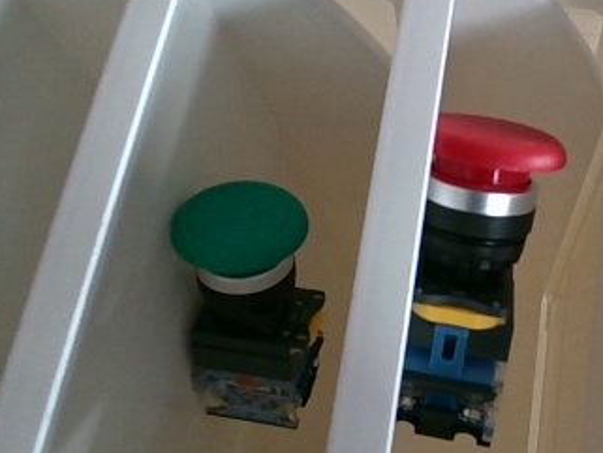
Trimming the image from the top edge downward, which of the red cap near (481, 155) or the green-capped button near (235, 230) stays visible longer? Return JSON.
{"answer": "the green-capped button"}

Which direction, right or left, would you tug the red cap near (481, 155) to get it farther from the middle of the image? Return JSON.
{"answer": "right"}

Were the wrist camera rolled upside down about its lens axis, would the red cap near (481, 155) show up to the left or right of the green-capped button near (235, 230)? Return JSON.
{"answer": "left"}

